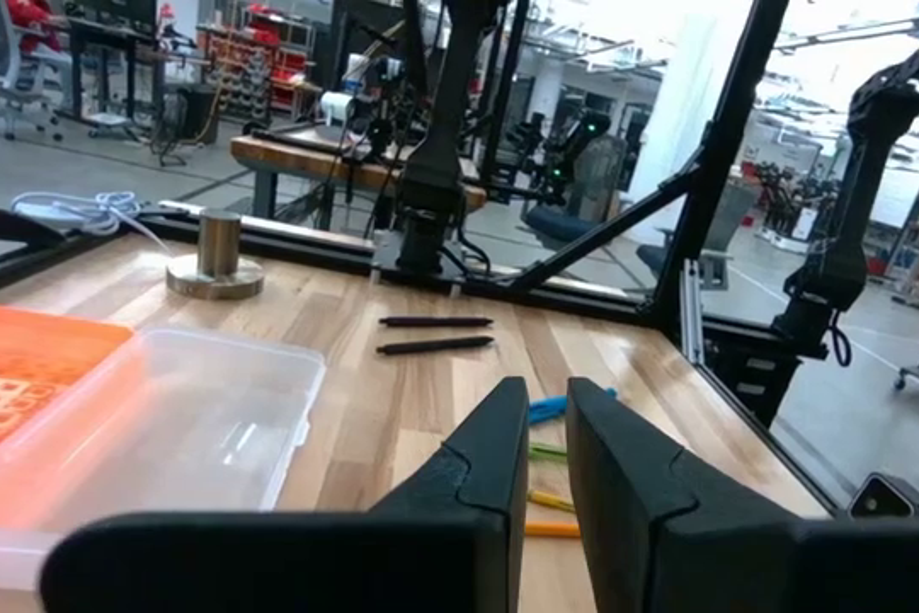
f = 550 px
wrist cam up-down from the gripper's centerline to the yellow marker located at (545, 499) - Down by 7.9 in
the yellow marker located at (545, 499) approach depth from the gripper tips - 8.7 in
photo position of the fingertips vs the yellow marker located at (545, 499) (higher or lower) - Higher
